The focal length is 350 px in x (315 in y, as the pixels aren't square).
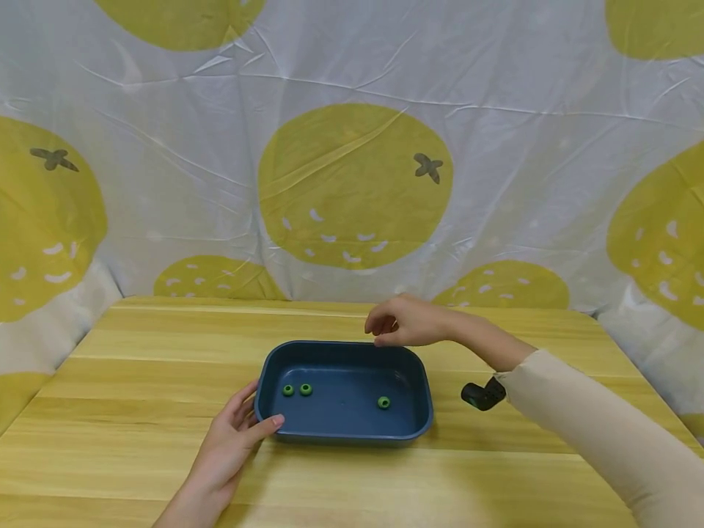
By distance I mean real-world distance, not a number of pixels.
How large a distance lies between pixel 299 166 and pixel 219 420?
0.409 meters

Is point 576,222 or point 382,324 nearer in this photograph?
point 382,324

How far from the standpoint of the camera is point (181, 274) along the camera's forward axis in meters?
0.687

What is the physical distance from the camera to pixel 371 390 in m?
0.559

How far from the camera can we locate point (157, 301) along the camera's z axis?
712mm

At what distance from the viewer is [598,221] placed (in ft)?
2.044

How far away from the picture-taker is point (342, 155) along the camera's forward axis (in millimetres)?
527

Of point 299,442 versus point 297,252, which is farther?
point 297,252

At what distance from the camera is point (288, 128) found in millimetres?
495

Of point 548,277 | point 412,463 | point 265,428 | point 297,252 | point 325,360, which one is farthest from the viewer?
point 548,277

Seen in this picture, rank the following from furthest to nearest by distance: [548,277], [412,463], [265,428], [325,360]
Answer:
1. [548,277]
2. [325,360]
3. [412,463]
4. [265,428]

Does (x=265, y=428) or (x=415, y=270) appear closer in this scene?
(x=265, y=428)

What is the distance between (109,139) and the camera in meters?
0.500

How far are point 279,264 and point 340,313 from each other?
170 millimetres

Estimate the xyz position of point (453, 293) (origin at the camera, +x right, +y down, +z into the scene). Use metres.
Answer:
(0.208, 0.068, 0.721)

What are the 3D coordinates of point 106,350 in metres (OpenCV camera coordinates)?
(-0.440, 0.173, 0.598)

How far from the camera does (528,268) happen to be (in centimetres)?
69.9

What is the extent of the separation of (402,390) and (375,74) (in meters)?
0.514

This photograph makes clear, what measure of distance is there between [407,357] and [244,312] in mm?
339

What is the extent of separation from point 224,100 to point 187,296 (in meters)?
0.451

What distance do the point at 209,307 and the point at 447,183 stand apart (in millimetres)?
531

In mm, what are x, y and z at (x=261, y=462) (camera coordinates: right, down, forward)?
(-124, 301, 466)

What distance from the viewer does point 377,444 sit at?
19.45 inches
